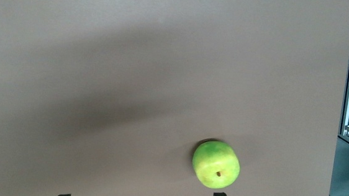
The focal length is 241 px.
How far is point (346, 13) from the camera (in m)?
0.39
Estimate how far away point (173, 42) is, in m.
0.38
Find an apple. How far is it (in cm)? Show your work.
Pixel: (216, 164)
Opposite edges: (204, 140), (226, 186)
Size in the image = sqrt((226 - 204)^2 + (186 - 140)^2) = 51 px
Physical size ≈ 8.9 cm
Depth = focal length * physical size / size in the image = 241 * 8.9 / 51 = 42.1 cm
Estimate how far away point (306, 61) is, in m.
0.41
